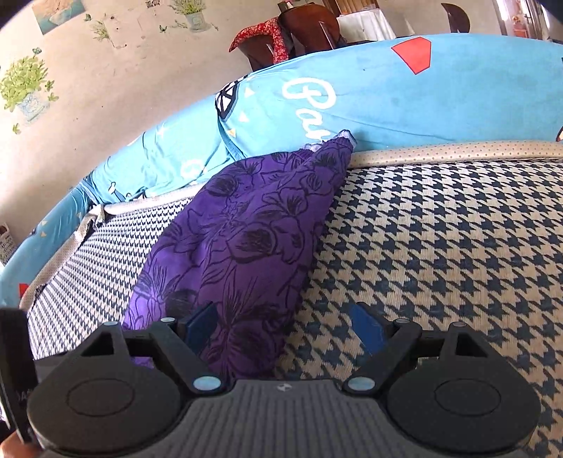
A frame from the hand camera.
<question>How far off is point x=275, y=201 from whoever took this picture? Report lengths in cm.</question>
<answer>Approx. 25 centimeters.</answer>
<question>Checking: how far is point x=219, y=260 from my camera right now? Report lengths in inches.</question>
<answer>Approx. 9 inches.</answer>
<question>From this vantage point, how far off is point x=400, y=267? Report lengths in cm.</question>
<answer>Approx. 21 centimeters.</answer>
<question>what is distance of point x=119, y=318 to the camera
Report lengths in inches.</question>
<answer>Approx. 13 inches.</answer>
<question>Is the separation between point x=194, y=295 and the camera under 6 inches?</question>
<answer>Nope.</answer>
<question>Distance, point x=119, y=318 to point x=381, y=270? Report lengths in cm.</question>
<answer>Approx. 36 centimeters.</answer>
